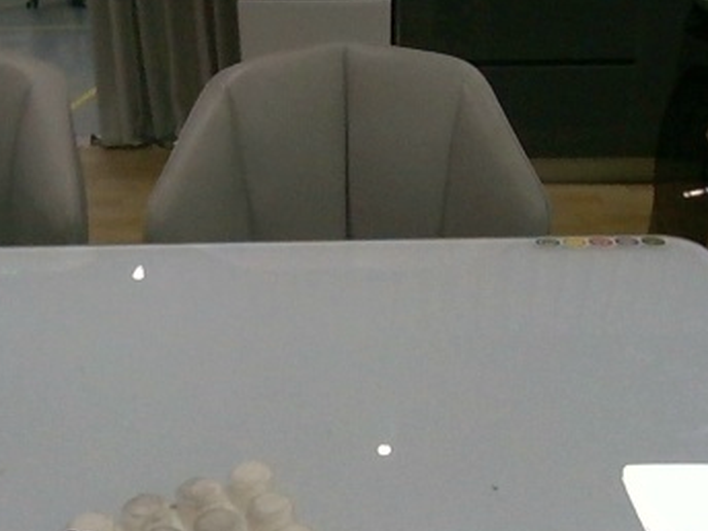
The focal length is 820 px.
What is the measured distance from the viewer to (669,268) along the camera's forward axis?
83.7 centimetres

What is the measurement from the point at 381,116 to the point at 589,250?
315 mm

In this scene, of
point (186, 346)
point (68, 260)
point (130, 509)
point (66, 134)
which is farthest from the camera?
point (66, 134)

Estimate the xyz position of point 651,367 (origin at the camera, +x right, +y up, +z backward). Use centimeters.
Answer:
(23.9, -8.2, -65.8)

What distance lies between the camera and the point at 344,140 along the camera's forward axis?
3.433ft

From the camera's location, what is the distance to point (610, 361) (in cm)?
66.9

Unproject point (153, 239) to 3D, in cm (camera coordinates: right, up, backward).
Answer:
(-23.0, 2.8, -94.4)

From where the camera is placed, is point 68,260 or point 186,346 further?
point 68,260

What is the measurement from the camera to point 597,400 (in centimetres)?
61.5

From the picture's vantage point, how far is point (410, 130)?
3.396ft

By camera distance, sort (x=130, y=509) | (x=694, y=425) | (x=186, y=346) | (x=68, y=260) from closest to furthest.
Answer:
(x=130, y=509) → (x=694, y=425) → (x=186, y=346) → (x=68, y=260)

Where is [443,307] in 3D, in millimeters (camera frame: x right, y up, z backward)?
(82, -40, -760)

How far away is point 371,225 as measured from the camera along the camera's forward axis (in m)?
1.055

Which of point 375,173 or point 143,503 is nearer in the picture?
point 143,503

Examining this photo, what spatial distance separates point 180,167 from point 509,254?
15.52 inches

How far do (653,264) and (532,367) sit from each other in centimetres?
26.0

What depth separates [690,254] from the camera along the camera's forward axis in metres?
0.869

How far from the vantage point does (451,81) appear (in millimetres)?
1041

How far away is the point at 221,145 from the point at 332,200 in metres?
0.154

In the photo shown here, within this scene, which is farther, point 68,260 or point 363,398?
point 68,260

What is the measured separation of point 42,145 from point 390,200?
0.426 metres

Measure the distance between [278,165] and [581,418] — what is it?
1.869ft

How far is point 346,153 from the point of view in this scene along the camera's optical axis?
1.048 meters
